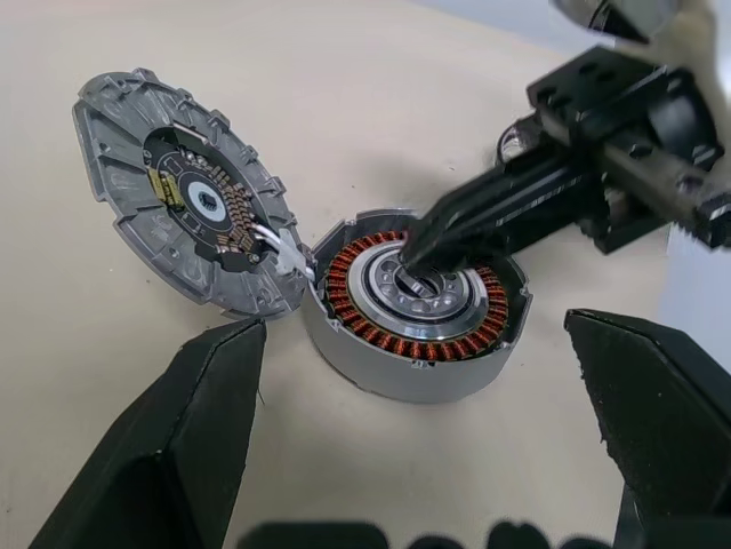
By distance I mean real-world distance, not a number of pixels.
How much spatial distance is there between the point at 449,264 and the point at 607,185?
0.181 feet

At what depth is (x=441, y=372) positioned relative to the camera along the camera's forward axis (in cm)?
13.8

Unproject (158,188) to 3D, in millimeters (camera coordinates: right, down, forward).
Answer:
(-52, -22, 112)

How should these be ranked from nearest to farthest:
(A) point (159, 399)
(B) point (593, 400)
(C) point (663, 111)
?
(A) point (159, 399) < (B) point (593, 400) < (C) point (663, 111)

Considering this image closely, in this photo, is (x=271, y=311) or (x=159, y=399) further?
(x=271, y=311)

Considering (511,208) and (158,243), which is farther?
(511,208)

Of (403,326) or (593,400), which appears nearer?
(593,400)

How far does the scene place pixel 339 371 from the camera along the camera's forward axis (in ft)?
0.514

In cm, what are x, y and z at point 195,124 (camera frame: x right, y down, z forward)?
(-5.3, -4.7, 13.9)

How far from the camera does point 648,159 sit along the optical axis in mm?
119

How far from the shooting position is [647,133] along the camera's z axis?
12.8 cm

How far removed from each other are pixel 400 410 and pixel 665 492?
0.299ft

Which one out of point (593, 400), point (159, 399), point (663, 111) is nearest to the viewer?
point (159, 399)

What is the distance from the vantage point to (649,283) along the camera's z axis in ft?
0.745

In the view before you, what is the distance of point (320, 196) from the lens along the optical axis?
0.756 feet

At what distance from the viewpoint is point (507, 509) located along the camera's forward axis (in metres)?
0.138

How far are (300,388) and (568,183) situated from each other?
10.8 centimetres

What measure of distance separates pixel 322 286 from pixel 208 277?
0.193 ft

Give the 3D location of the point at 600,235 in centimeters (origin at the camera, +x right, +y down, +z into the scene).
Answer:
(8.0, -1.4, 15.4)

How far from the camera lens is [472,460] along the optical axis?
146 mm

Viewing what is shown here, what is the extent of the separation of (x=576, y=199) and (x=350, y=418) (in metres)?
0.101

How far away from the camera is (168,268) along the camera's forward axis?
97 mm
